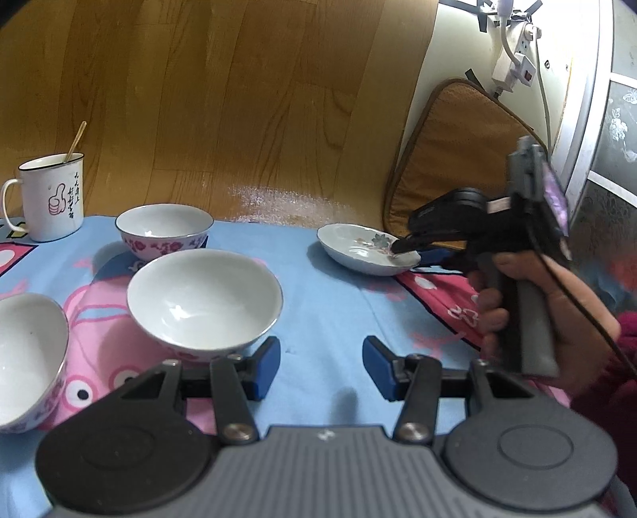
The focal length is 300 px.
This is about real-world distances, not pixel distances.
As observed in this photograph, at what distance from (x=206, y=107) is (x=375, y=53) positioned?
24.0 cm

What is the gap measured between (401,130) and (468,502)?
0.46 m

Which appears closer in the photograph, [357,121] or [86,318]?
[86,318]

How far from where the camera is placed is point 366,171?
0.43 m

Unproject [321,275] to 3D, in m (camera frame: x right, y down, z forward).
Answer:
(-0.004, 0.001, 0.278)

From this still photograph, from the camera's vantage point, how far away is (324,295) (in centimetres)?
24.9

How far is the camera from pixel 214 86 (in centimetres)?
30.7

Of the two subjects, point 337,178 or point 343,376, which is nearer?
point 343,376

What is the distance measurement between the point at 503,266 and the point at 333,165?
29.7cm

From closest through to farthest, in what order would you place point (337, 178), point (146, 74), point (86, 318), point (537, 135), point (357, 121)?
point (86, 318) < point (146, 74) < point (357, 121) < point (337, 178) < point (537, 135)

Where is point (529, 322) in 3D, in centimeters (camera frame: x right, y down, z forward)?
(13.4, 3.2, 16.0)

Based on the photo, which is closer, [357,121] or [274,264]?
[274,264]

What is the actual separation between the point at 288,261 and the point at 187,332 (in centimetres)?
14.4

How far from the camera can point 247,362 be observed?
0.340 ft

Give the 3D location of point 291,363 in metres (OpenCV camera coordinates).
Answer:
(-0.021, 0.055, 0.178)

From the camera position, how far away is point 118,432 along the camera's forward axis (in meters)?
0.05

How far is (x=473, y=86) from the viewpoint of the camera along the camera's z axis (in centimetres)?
36.8

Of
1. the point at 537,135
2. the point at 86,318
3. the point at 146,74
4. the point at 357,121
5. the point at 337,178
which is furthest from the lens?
the point at 537,135

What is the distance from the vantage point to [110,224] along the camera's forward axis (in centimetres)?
27.5

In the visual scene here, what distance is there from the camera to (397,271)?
0.979 ft

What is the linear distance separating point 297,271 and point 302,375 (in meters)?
0.12

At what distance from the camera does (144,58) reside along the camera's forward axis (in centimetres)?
25.2

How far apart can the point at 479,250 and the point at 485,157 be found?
1.047 feet
